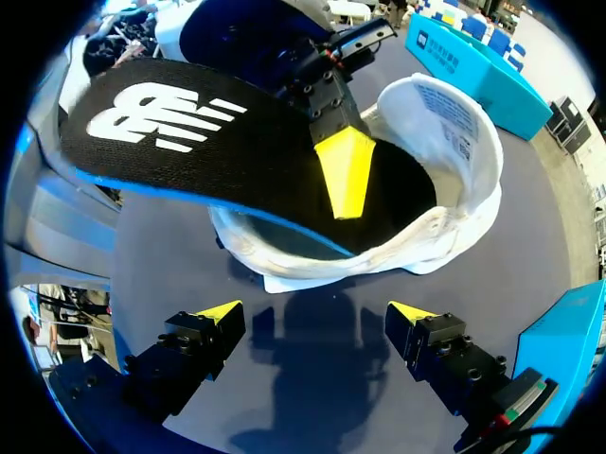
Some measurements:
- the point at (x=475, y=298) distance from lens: 172 mm
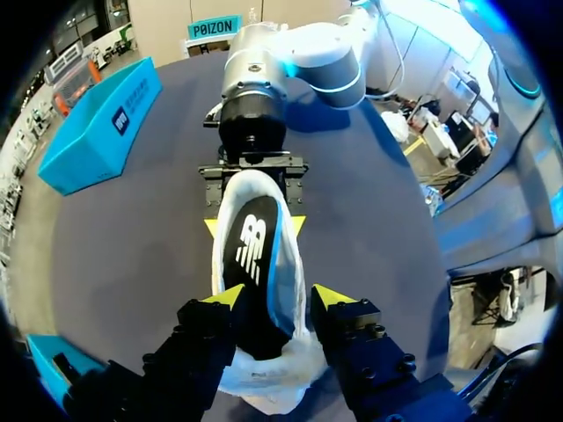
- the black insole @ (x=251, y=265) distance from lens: 153 mm
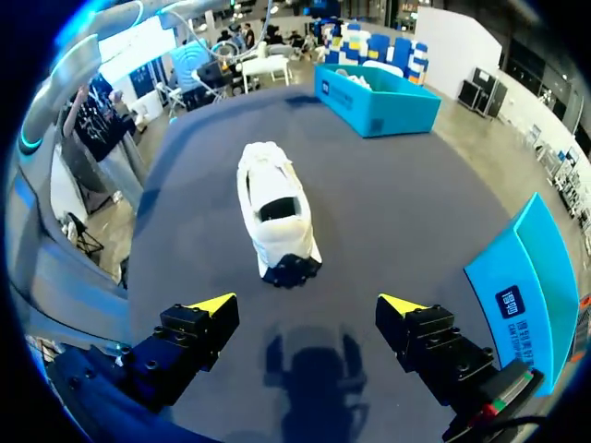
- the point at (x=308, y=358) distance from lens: 220 mm
